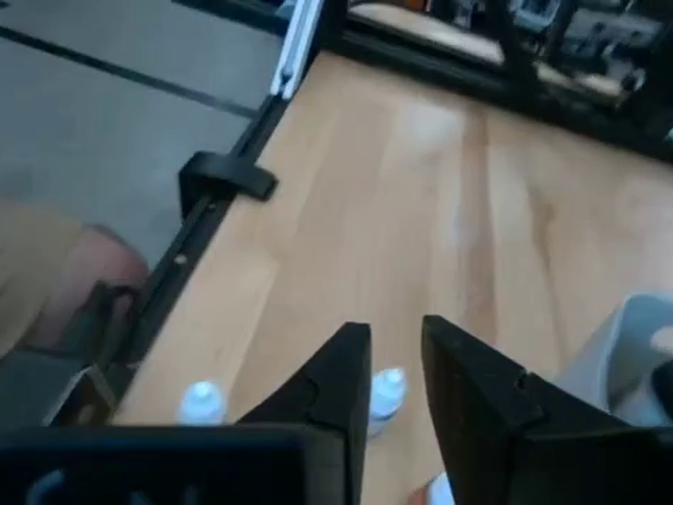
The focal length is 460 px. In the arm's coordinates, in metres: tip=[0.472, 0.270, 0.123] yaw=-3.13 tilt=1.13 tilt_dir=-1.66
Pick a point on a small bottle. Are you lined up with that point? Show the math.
Small bottle: at (389, 380)
Where the gripper would land if lowered straight down: (320, 492)
Gap right in the image ≈ 0.021 m
Gap up in the image ≈ 0.032 m
Image right, in the arm's axes = (cos(yaw), sin(yaw)) = (cos(-3.13), sin(-3.13)) = (-1.000, -0.012)
Image up, in the arm's axes = (-sin(yaw), cos(yaw)) = (0.012, -1.000)
Move = gap right * image right + gap up * image up = 0.021 * (-1.000, -0.012) + 0.032 * (0.012, -1.000) = (-0.021, -0.032) m
New position = tip + move = (0.472, 0.270) + (-0.021, -0.032) = (0.451, 0.238) m
Distance to move = sqrt((-0.021)^2 + (-0.032)^2) = 0.038 m
Lined up (within 0.02 m)? 0.038 >= 0.02, so no
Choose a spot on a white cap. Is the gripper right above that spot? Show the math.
White cap: at (202, 407)
Where the gripper would land if lowered straight down: (320, 492)
Gap right in the image ≈ -0.051 m
Gap up in the image ≈ 0.014 m
Image right, in the arm's axes = (cos(yaw), sin(yaw)) = (cos(-3.13), sin(-3.13)) = (-1.000, -0.012)
Image up, in the arm's axes = (-sin(yaw), cos(yaw)) = (0.012, -1.000)
Move = gap right * image right + gap up * image up = -0.051 * (-1.000, -0.012) + 0.014 * (0.012, -1.000) = (0.051, -0.013) m
New position = tip + move = (0.472, 0.270) + (0.051, -0.013) = (0.523, 0.257) m
Distance to move = sqrt(0.051^2 + (-0.013)^2) = 0.053 m
Lined up (within 0.02 m)? 0.053 >= 0.02, so no
